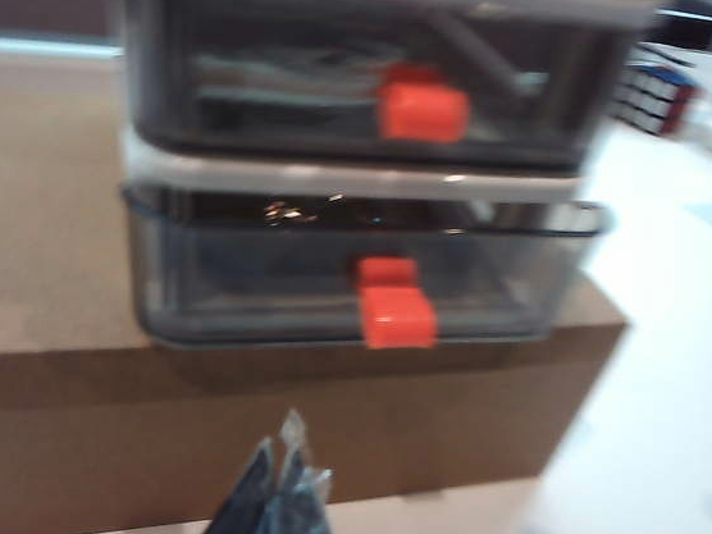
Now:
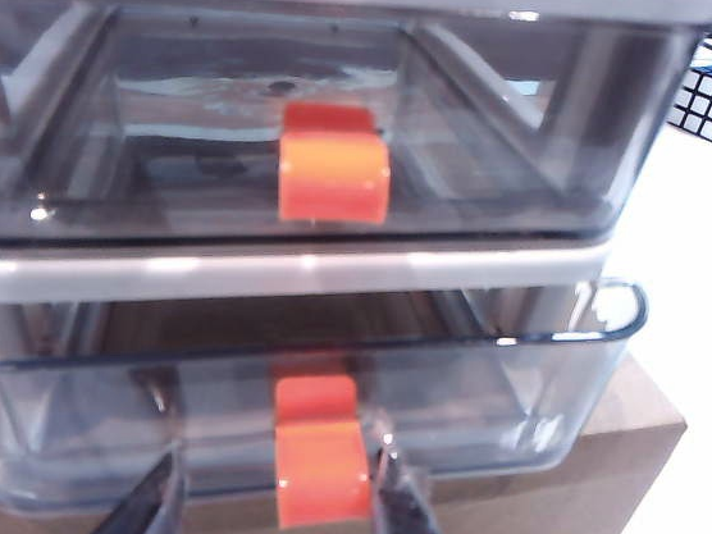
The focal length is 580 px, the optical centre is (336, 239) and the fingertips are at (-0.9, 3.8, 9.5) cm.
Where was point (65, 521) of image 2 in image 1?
[195, 364]
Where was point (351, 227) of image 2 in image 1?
[419, 150]
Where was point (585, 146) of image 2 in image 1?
[570, 107]
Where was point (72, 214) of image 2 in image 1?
[237, 128]
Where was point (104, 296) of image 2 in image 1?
[255, 189]
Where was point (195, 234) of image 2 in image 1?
[316, 151]
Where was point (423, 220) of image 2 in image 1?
[465, 151]
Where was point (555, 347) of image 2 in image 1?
[552, 238]
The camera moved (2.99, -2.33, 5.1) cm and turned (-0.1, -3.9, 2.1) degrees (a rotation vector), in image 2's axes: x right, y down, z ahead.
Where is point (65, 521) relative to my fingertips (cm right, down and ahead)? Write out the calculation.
Match in image 1: (195, 364)
Lens distortion: small
With the camera's turn undone = (195, 364) rotated by (0.1, 3.9, -2.1) degrees = (241, 366)
Shift in x = 241 - 65 = 176 px
Pixels from centre = 241 - 336 = -95 px
Depth = (focal length · move right - pixels from centre · move ahead) / shift = (580 · 2.99 - (-95) · 5.1) / 176 = (1734.2 - (-484.5)) / 176 = 2218.7 / 176 = 12.6 cm
Right of the camera = (x - centre x) · depth / focal length = (65 - 336) · 12.6 / 580 = -5.9 cm
Down from the camera = (y - centre y) · depth / focal length = (521 - 239) · 12.6 / 580 = 6.1 cm
From the fingertips = (right, down, depth) - fingertips = (-5.9, 6.1, 12.6) - (-0.9, 3.8, 9.5) = (-5.0, 2.3, 3.1) cm
Between the fingers? no
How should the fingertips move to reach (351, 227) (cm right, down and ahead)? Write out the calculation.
Match in image 1: (419, 150)
Lens distortion: small
With the camera's turn undone = (419, 150) rotated by (0.1, 3.9, -2.1) degrees = (456, 144)
Shift in x = 456 - 351 = 105 px
Pixels from centre = 456 - 336 = 120 px
Depth = (focal length · move right - pixels from centre · move ahead) / shift = (580 · 2.99 - 120 · 5.1) / 105 = (1734.2 - 612) / 105 = 1122.2 / 105 = 10.7 cm
Right of the camera = (x - centre x) · depth / focal length = (351 - 336) · 10.7 / 580 = 0.3 cm
Down from the camera = (y - centre y) · depth / focal length = (227 - 239) · 10.7 / 580 = -0.2 cm
From the fingertips = (right, down, depth) - fingertips = (0.3, -0.2, 10.7) - (-0.9, 3.8, 9.5) = (1.2, -4.0, 1.2) cm
Between the fingers? no
